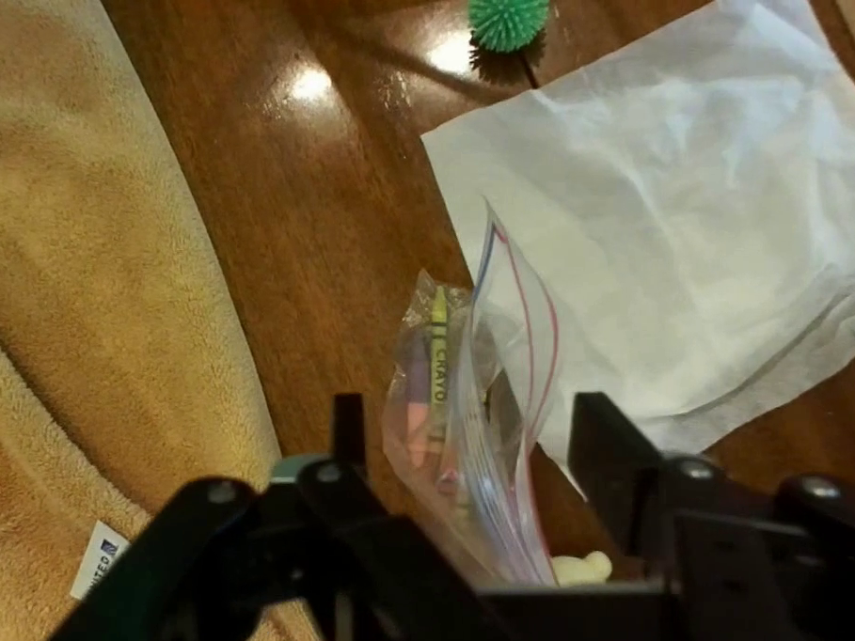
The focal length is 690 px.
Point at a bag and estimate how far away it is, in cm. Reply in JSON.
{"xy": [478, 355], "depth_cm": 33.9}
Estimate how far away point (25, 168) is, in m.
0.391
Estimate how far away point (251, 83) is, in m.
0.376
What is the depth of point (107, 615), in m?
0.089
